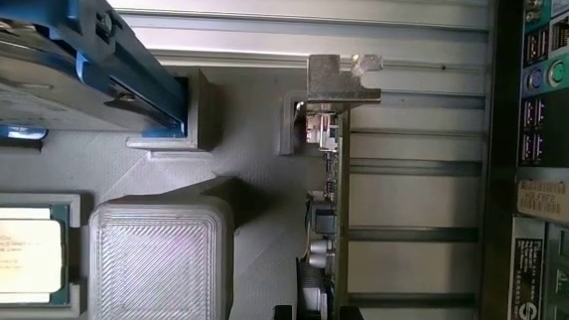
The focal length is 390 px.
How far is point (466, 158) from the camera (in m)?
0.228
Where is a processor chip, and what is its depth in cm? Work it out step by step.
Position in the image: (19, 251)
Opposite edges: (19, 220), (19, 293)
Size in pixels = 293 − 220 = 73 px
Physical size ≈ 3.7 cm
Distance from the camera = focal length × physical size / size in pixels = 390 × 3.7 / 73 = 19.8 cm
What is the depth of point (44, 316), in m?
0.198
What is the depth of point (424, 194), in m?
0.227
